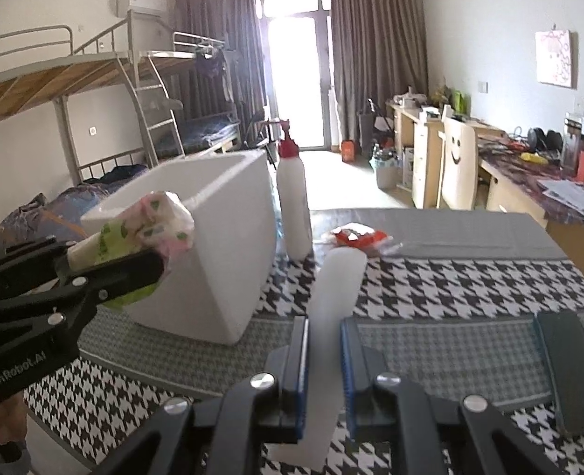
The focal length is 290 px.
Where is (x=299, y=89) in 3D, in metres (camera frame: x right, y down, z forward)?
(0.058, -2.002, 3.505)

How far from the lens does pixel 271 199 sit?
0.372 meters

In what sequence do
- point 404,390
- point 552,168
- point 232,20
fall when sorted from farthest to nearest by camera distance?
1. point 232,20
2. point 552,168
3. point 404,390

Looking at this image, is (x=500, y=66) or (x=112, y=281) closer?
(x=112, y=281)

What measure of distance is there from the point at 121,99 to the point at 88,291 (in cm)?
347.4

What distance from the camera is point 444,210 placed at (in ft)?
1.633

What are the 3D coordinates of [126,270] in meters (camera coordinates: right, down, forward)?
(-0.081, 0.015, 0.122)

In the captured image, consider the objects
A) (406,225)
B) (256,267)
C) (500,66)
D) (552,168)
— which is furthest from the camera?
(500,66)

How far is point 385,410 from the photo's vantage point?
0.066 metres

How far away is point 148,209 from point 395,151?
2.580 meters

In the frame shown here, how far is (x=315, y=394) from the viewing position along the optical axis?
0.107m

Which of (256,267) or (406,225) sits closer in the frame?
(256,267)

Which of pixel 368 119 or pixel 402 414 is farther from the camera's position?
pixel 368 119

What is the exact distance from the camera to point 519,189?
57.3 cm

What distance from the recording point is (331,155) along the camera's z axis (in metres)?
3.612

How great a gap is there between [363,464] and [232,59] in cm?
384.2

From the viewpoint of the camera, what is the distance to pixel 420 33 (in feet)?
8.660

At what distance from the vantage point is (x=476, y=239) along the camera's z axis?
1.317 feet

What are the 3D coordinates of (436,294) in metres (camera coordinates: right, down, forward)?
(0.176, 0.069, 0.313)

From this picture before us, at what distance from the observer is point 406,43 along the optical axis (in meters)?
2.778

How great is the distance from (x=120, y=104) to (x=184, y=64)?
0.835 m

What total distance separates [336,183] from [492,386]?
2.656 meters

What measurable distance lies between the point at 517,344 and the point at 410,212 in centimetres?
32.3
